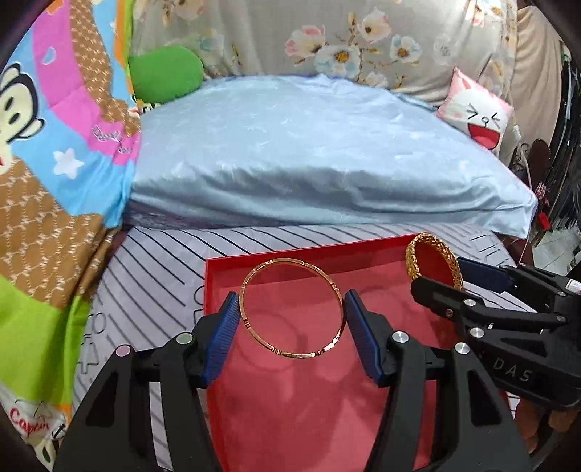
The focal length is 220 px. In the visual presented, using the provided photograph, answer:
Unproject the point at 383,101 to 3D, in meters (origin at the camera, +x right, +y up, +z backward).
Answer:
(0.381, 0.554, -0.744)

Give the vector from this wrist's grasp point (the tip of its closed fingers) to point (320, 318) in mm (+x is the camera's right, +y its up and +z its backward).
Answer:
(29, -44, -73)

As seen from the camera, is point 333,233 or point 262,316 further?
point 333,233

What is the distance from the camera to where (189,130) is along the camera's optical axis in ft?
1.342

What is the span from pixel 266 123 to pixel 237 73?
0.642 metres

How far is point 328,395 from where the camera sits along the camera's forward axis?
0.153 meters

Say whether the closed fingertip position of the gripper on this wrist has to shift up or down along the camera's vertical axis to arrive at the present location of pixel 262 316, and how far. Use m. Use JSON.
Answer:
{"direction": "down", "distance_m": 0.042}

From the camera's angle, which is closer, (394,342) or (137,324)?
(394,342)

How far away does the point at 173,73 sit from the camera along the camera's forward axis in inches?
23.57

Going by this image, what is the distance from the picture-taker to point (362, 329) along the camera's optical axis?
8.3 centimetres

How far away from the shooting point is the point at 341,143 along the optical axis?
1.294 feet

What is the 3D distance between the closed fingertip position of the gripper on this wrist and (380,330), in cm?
6.4

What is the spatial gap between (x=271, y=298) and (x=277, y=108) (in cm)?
51.4

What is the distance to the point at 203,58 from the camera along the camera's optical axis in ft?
2.295

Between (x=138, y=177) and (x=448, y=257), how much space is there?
44.4cm

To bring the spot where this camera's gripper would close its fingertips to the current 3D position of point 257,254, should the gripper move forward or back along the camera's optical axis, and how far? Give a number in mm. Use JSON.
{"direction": "forward", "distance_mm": 63}

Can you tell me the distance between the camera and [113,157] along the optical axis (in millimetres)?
298

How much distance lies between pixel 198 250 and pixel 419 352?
0.814ft

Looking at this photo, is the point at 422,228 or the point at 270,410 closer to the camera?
the point at 270,410

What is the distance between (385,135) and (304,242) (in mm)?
373

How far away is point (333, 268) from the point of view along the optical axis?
0.230 m

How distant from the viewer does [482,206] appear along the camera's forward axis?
388 mm

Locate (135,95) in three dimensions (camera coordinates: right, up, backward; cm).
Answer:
(-54.4, 49.2, -52.1)

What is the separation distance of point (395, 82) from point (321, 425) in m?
1.273

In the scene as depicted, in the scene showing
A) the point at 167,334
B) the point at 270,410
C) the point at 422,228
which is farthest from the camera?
the point at 422,228

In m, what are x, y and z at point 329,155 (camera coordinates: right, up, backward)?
(0.064, 0.135, -0.354)

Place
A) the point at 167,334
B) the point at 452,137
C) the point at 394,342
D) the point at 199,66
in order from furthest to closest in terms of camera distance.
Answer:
the point at 199,66 > the point at 452,137 > the point at 167,334 > the point at 394,342
